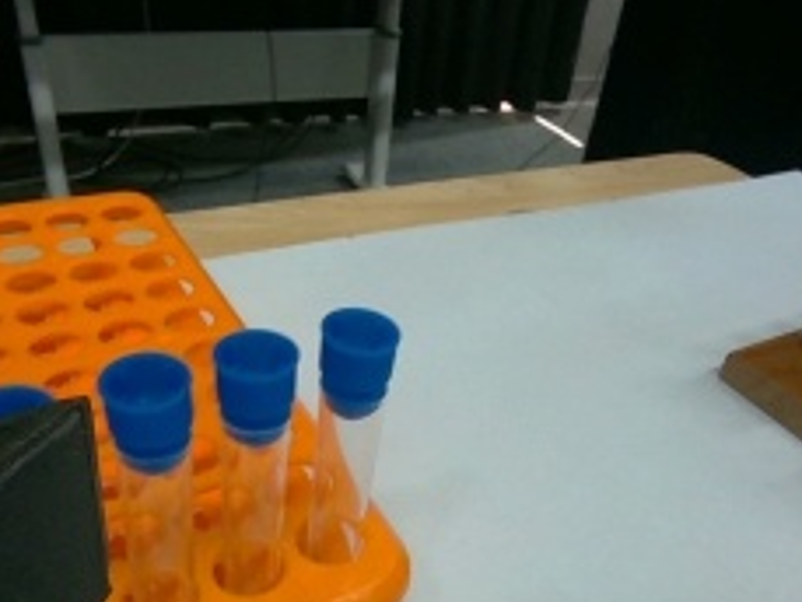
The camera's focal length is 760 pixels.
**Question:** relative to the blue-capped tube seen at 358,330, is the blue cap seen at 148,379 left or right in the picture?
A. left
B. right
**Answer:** A.

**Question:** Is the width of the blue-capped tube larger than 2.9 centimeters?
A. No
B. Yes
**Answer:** A.

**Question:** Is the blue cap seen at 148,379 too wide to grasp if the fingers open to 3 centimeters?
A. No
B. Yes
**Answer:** A.

